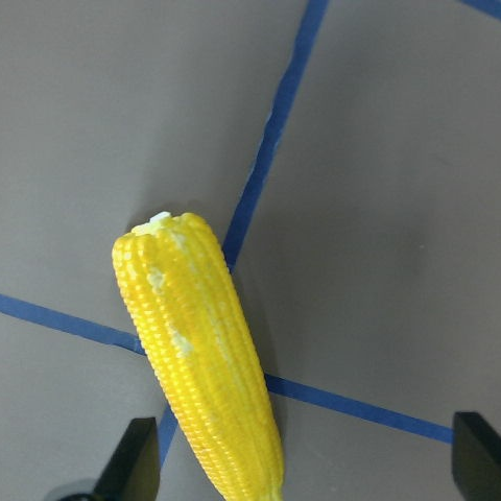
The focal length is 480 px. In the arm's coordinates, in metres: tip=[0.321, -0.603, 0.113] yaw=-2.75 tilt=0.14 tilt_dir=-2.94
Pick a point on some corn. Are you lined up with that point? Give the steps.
Corn: pixel (204, 365)
Where the gripper would land: (259, 324)
Gap right in the image ≈ -0.032 m
Gap up in the image ≈ -0.009 m
Image right, in the arm's axes = (cos(yaw), sin(yaw)) = (cos(-2.75), sin(-2.75)) = (-0.924, -0.382)
Image up, in the arm's axes = (-sin(yaw), cos(yaw)) = (0.382, -0.924)
Move = gap right · image right + gap up · image up = -0.032 · (-0.924, -0.382) + (-0.009) · (0.382, -0.924) = (0.026, 0.021) m
New position = tip + move = (0.321, -0.603) + (0.026, 0.021) = (0.347, -0.582) m
Distance to move = √(0.026² + 0.021²) = 0.033 m
Lined up (within 0.02 m)? 0.033 ≥ 0.02, so no
